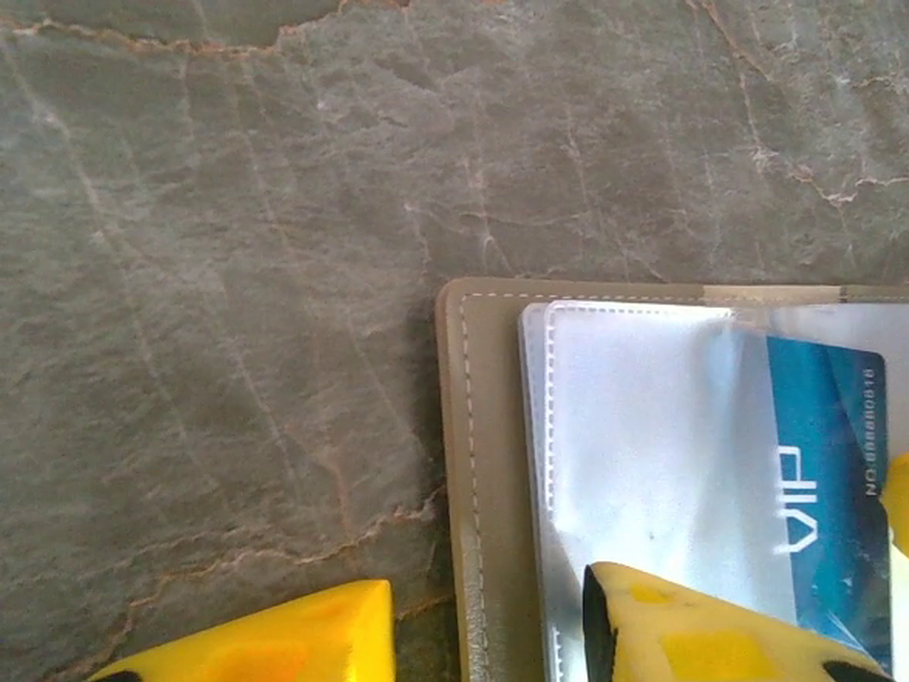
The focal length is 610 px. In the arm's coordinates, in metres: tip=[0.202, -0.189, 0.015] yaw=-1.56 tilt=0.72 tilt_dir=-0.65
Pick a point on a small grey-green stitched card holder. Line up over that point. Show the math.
Small grey-green stitched card holder: at (452, 466)
Going straight down, the gripper lands at: (480, 590)
Gap right in the image ~ -0.005 m
Gap up in the image ~ 0.020 m
Image right, in the arm's axes = (cos(yaw), sin(yaw)) = (cos(-1.56), sin(-1.56)) = (0.011, -1.000)
Image up, in the arm's axes = (-sin(yaw), cos(yaw)) = (1.000, 0.011)
Move = gap right * image right + gap up * image up = -0.005 * (0.011, -1.000) + 0.020 * (1.000, 0.011) = (0.020, 0.005) m
Target = tip + move = (0.202, -0.189) + (0.020, 0.005) = (0.222, -0.184) m
Length of the move = sqrt(0.020**2 + 0.005**2) = 0.021 m
Lined up before moving (within 0.02 m)? 0.021 >= 0.02, so no
